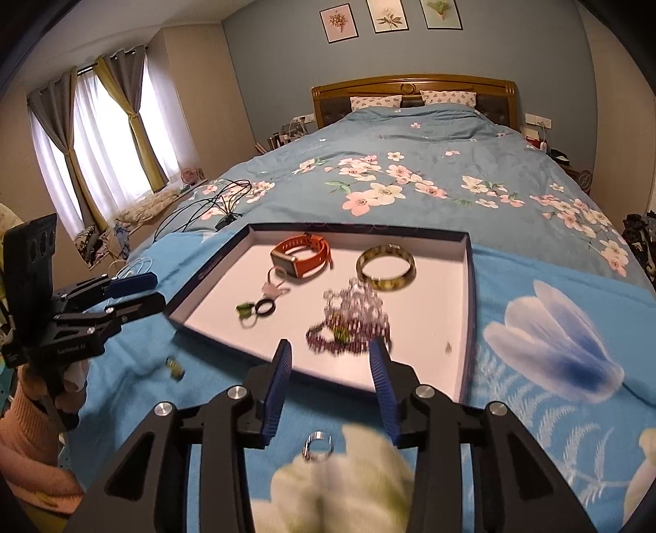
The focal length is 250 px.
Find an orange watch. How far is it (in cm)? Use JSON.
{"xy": [297, 267], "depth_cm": 27.1}
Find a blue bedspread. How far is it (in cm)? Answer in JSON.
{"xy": [531, 306], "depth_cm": 18.3}
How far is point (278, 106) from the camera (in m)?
2.17
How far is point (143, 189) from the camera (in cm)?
190.9
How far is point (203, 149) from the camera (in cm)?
205.7
